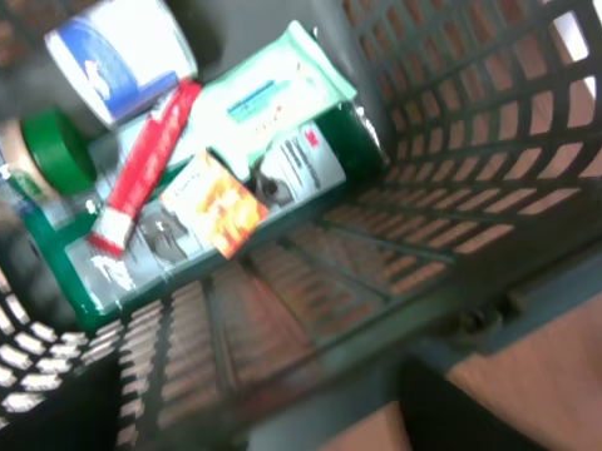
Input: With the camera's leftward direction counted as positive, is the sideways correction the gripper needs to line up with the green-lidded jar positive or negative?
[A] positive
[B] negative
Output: A
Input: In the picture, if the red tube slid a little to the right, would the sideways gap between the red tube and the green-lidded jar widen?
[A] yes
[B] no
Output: A
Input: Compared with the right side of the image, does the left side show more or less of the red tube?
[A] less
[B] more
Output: B
